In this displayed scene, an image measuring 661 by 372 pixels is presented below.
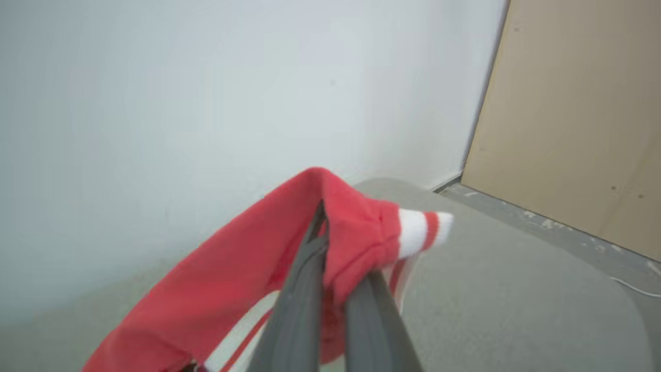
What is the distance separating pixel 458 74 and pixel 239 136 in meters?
0.863

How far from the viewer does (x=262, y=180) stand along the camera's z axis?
1.857 ft

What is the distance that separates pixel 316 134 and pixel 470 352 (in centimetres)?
51.5

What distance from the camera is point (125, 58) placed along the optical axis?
343mm

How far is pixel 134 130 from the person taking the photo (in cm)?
38.2

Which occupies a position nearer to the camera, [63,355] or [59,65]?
[63,355]

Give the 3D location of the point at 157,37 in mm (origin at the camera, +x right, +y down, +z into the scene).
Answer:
(-255, -236, 357)

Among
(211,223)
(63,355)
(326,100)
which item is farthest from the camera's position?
(326,100)

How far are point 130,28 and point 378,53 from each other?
1.708ft

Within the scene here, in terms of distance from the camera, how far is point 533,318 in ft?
0.972

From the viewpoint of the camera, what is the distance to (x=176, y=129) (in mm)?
420

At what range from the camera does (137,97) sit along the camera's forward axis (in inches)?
14.52

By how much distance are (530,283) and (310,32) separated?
1.918ft

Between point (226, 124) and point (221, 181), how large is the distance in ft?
0.376

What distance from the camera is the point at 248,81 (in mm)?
465

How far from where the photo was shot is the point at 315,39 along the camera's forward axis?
20.29 inches

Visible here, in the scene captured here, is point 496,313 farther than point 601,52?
No

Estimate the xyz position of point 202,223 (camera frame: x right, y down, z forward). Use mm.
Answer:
(-261, 56, 511)

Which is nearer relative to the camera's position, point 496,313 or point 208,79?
point 496,313

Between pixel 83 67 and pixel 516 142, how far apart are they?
1.372 m

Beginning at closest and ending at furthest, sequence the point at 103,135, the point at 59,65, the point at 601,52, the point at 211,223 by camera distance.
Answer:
1. the point at 59,65
2. the point at 103,135
3. the point at 211,223
4. the point at 601,52

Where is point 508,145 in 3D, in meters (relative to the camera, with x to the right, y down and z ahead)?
(0.799, -0.228, 1.098)

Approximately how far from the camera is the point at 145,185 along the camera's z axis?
421 millimetres
